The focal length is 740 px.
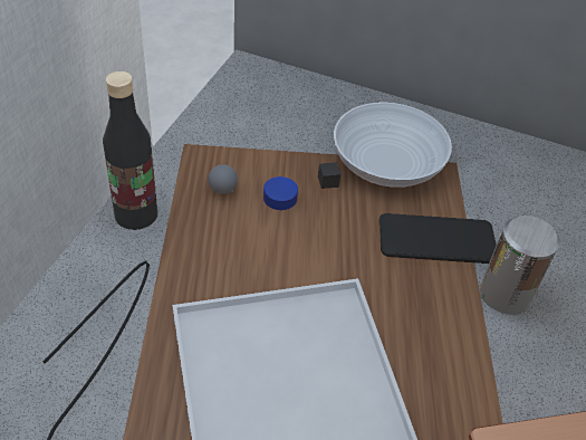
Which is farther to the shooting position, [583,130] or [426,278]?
[583,130]

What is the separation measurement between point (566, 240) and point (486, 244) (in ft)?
0.400

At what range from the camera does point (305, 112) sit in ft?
3.962

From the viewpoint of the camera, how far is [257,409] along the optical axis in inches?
32.83

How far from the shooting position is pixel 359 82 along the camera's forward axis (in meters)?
1.281

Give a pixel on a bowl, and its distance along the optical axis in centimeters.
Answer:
(392, 144), 115.9 centimeters

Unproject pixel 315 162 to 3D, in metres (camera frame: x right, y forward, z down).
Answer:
(0.034, 1.125, -0.088)

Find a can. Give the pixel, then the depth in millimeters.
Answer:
[519, 264], 879 millimeters

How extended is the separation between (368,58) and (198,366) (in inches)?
24.72

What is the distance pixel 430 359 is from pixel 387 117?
0.426m

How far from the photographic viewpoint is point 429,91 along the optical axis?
4.063 feet

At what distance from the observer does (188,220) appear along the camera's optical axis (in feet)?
3.369

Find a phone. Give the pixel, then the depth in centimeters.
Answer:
(436,238), 102.3 centimeters

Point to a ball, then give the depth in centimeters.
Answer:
(222, 179), 103.5 centimeters

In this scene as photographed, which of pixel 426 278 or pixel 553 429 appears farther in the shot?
pixel 426 278

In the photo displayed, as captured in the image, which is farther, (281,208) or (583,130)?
(583,130)

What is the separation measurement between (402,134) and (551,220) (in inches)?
10.20

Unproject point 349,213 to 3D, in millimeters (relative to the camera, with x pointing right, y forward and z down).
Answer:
(81, 1056, -9)

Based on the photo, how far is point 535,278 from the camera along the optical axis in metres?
0.896

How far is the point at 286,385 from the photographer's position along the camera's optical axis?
85.7cm

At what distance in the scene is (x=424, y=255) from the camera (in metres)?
1.001
